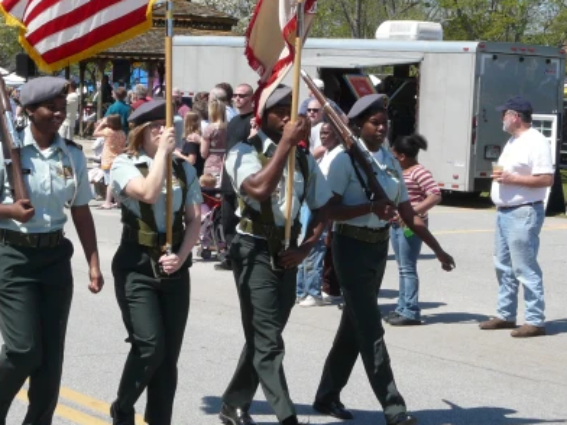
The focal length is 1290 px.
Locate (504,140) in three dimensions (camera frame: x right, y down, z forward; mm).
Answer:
(3827, -1238, 22121)

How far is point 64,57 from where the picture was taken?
761 centimetres

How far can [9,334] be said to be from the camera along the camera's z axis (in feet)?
20.1

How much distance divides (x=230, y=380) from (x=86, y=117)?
35263mm

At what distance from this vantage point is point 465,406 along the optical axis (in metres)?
7.64

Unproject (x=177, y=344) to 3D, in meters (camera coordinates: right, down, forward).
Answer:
(-0.52, 0.65, 6.45)

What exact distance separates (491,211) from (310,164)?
1443cm

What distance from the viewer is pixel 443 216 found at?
65.3ft

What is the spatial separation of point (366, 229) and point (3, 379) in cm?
202

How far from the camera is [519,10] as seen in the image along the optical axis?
3250 centimetres

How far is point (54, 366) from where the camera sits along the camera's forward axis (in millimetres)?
6212

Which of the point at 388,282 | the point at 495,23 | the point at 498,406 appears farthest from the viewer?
the point at 495,23

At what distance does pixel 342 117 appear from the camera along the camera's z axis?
7.21 m

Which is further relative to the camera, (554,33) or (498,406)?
(554,33)

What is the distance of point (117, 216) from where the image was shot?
18.5m

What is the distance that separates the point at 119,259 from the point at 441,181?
51.6 feet

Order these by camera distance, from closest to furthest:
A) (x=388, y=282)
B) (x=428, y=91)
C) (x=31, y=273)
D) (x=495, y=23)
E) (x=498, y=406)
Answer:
(x=31, y=273) < (x=498, y=406) < (x=388, y=282) < (x=428, y=91) < (x=495, y=23)

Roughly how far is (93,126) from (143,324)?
3298 centimetres

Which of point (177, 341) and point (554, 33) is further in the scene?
point (554, 33)

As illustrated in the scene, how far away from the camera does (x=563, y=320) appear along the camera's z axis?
36.2ft

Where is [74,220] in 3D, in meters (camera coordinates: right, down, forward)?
(-1.04, 0.04, 6.50)

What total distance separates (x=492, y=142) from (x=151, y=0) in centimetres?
1516

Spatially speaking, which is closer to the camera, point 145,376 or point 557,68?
point 145,376
